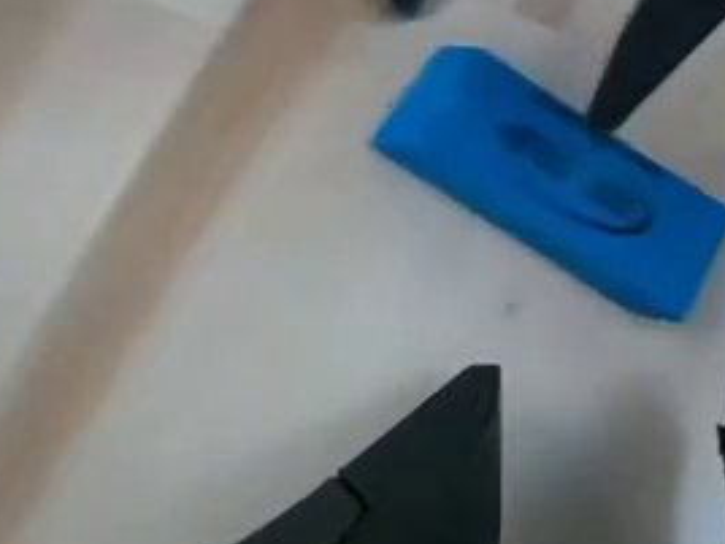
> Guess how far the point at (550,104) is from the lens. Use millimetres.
124
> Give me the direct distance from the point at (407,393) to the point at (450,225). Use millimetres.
24
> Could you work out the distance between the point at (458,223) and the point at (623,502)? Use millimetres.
44
